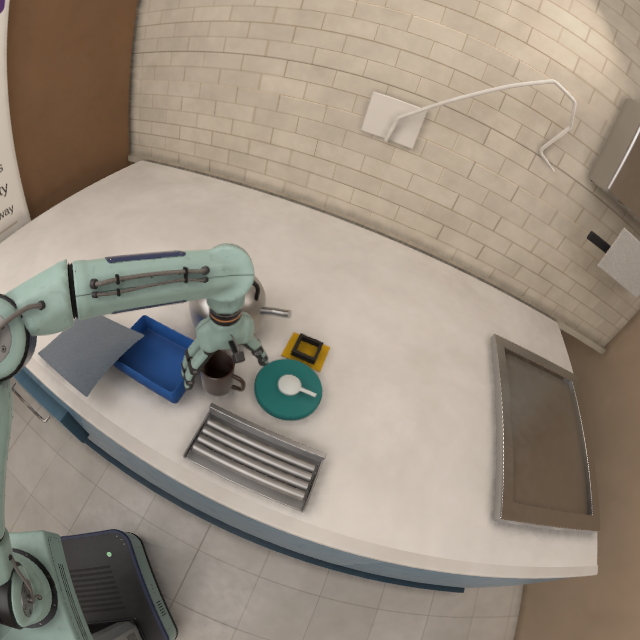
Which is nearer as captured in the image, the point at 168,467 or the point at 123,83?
the point at 168,467

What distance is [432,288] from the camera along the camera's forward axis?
128.5 centimetres

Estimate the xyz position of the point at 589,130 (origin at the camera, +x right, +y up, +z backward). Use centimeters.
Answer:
(118.6, 83.4, -82.3)

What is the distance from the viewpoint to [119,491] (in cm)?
114.1

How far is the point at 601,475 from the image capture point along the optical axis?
1.072 metres

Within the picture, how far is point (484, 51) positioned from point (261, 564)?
7.947 ft

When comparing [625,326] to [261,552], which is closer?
[261,552]

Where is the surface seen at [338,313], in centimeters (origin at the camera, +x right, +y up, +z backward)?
(6.2, 2.2, -104.0)

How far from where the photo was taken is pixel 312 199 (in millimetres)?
1550

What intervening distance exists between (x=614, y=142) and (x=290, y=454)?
1702mm

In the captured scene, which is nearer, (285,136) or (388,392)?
(388,392)

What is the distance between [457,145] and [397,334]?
89.3 centimetres

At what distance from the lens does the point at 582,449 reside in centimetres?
83.7

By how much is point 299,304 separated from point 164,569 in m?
1.333

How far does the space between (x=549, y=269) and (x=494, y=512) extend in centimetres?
127.9

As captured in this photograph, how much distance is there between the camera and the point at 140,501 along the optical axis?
1147 millimetres

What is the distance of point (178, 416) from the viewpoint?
673mm

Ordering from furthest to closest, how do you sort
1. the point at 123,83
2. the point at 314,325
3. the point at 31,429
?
the point at 123,83 → the point at 31,429 → the point at 314,325

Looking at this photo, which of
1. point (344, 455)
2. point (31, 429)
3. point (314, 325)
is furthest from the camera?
point (31, 429)

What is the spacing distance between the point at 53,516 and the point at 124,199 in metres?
1.625

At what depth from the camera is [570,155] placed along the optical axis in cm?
94.1

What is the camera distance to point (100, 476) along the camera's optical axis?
1152 mm

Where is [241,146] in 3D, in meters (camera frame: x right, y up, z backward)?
(-0.417, 0.922, -1.449)
